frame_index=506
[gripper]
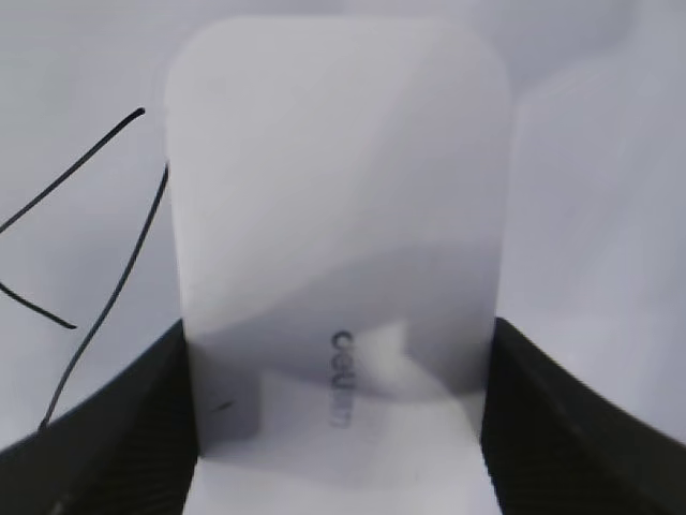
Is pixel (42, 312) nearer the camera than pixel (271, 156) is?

no

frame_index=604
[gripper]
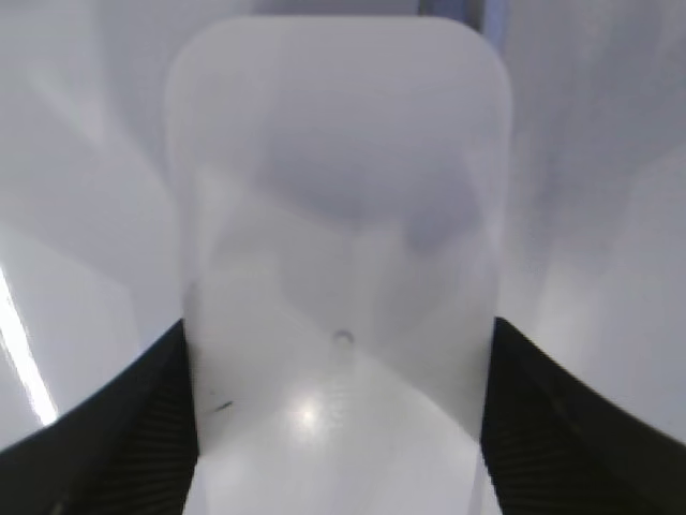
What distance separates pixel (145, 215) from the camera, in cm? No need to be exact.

I'd say 14 centimeters.

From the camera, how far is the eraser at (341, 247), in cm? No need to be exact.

It's about 10 centimeters away.

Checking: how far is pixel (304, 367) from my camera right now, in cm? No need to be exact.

About 10 centimeters.

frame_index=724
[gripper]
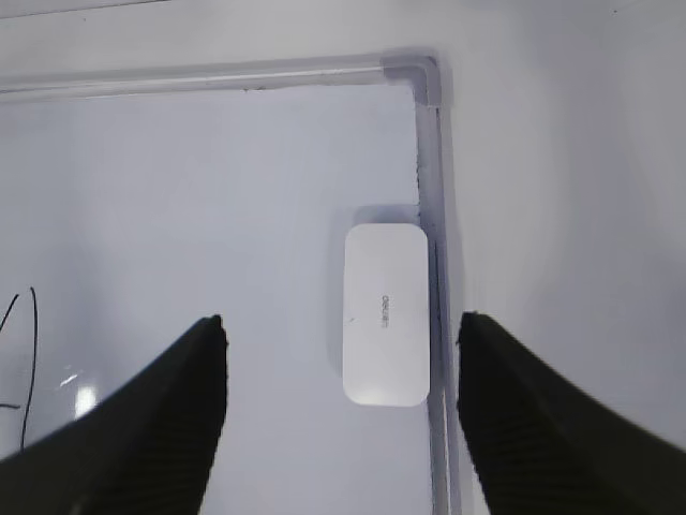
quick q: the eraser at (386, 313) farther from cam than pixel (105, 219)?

no

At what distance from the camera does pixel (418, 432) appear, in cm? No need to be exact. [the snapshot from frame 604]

Looks like 11 centimeters.

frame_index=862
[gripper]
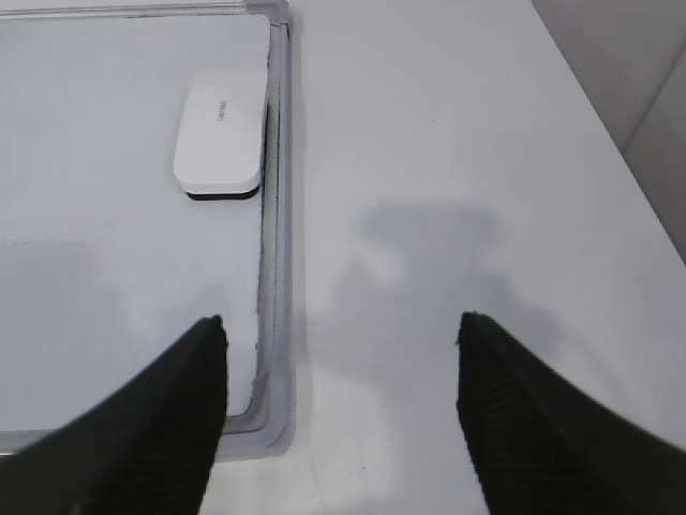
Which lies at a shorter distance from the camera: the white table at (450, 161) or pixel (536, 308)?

Pixel (536, 308) is nearer the lens.

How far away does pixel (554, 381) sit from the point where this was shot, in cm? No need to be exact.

The camera is 9 centimeters from pixel (554, 381).

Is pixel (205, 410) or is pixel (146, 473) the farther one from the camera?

Pixel (205, 410) is further.

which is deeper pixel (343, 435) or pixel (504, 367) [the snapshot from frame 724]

Farther: pixel (343, 435)

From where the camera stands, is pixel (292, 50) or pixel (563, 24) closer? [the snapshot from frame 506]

Pixel (292, 50) is closer to the camera.

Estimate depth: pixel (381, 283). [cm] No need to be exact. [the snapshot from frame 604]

Estimated at 10 centimeters.

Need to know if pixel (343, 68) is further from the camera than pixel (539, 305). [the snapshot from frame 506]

no

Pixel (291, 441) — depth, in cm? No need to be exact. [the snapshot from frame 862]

Depth: 28 centimeters.

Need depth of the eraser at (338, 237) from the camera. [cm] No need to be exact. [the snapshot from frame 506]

The camera is 10 centimeters from the eraser at (338, 237).

